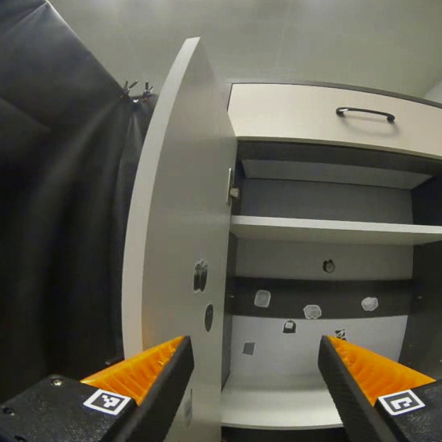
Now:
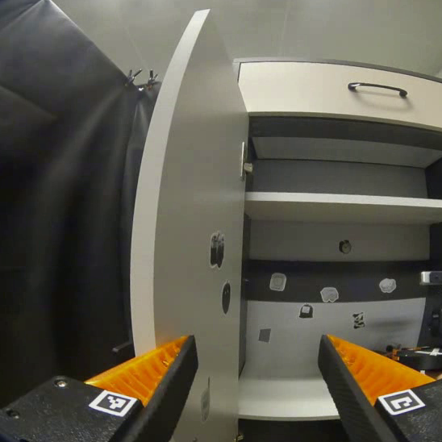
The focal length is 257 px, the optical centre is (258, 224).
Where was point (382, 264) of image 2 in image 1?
[365, 283]
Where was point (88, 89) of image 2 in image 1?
[83, 100]
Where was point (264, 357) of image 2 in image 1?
[248, 369]
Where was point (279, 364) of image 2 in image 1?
[263, 376]
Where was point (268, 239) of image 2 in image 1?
[253, 257]
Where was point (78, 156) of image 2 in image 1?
[72, 169]
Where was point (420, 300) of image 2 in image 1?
[402, 318]
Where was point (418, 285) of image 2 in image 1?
[400, 304]
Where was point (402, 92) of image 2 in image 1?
[389, 117]
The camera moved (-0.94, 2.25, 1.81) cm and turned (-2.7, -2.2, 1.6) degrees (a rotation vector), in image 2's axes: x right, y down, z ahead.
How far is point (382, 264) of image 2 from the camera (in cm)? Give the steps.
In image 1: (365, 283)
Lens distortion: too large to triangulate
Depth: about 60.8 cm
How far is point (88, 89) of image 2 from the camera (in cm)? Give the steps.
In image 1: (83, 100)
Lens distortion: too large to triangulate
Depth: about 53.0 cm
